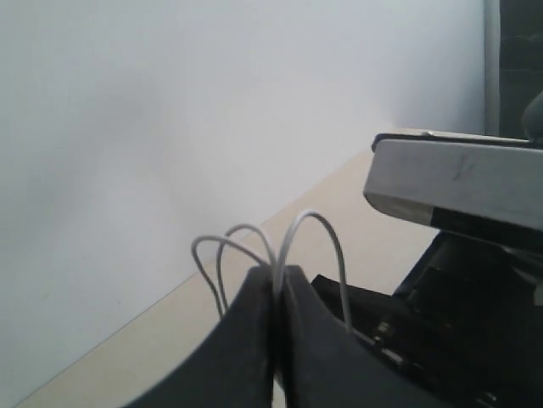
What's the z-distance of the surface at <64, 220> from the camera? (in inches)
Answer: around 22.8 in
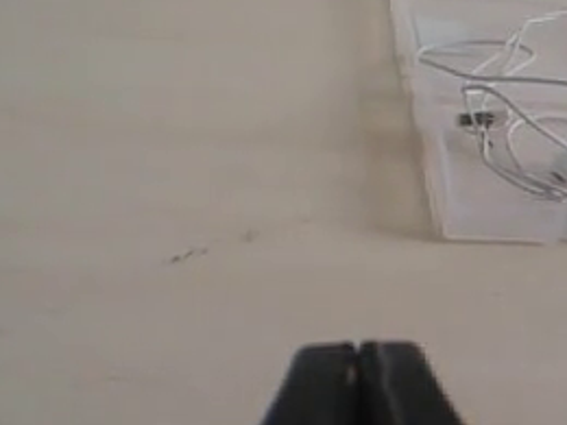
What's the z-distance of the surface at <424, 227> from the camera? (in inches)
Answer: around 15.8 in
